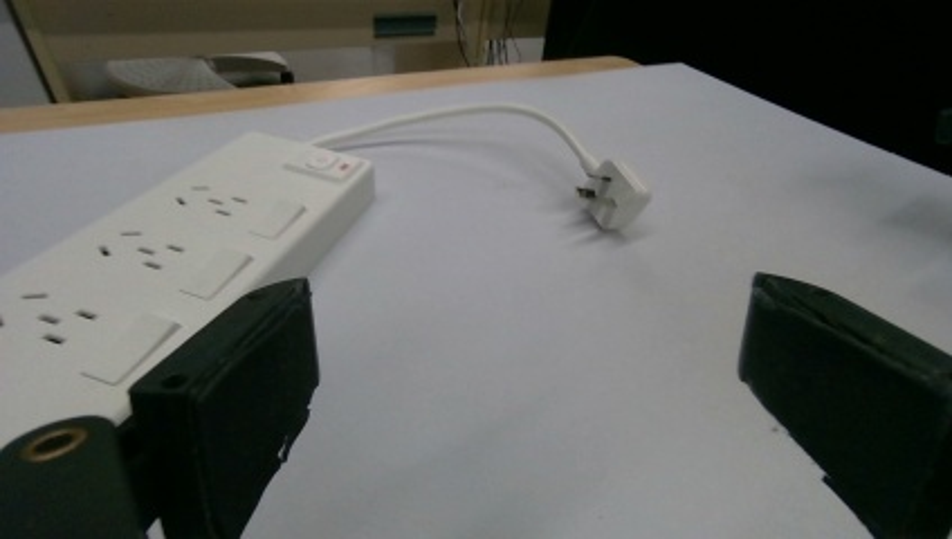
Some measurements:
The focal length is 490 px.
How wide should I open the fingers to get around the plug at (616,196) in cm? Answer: About 3.9 cm
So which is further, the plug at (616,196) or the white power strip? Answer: The plug
